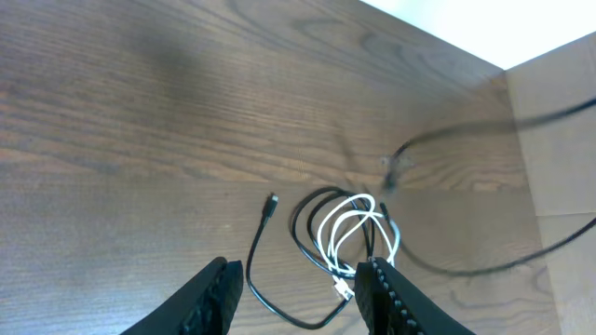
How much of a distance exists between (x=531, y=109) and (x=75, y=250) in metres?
0.975

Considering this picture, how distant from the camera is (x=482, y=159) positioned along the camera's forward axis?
26.43 inches

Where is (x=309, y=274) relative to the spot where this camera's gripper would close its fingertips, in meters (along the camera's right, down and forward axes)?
(0.013, 0.102, 0.287)

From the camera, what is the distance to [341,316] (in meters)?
0.395

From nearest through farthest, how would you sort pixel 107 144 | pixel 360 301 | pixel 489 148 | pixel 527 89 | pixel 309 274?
pixel 360 301, pixel 107 144, pixel 309 274, pixel 489 148, pixel 527 89

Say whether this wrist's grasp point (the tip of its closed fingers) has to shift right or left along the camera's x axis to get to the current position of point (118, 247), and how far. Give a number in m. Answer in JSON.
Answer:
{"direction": "left", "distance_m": 0.169}

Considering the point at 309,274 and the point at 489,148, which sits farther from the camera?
the point at 489,148

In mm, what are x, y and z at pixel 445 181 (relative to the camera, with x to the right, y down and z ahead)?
(278, 27, 578)

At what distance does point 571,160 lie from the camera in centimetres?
70.6

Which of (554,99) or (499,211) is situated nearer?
(499,211)

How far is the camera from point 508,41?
2.343 feet

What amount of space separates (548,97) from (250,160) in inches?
31.44

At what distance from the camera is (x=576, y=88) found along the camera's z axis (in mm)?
706

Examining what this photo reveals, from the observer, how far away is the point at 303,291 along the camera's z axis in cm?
37.3

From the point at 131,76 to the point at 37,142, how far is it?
0.349ft

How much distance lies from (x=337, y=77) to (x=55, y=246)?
1.342 feet

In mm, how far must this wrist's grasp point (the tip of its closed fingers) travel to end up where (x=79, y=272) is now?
262

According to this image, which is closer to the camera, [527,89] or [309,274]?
[309,274]

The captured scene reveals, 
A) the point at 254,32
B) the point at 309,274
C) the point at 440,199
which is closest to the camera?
the point at 309,274

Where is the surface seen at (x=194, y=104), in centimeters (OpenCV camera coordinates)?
(-12.2, -7.3, 34.8)

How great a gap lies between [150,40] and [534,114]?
0.886 m

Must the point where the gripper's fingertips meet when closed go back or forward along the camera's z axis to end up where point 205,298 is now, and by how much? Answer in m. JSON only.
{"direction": "back", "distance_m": 0.028}

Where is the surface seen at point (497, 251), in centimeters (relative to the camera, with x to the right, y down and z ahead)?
(41.2, 17.5, 62.5)

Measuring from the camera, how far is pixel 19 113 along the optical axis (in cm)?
26.3

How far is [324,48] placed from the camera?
1.573 feet

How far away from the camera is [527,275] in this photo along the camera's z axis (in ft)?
2.197

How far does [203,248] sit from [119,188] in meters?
0.103
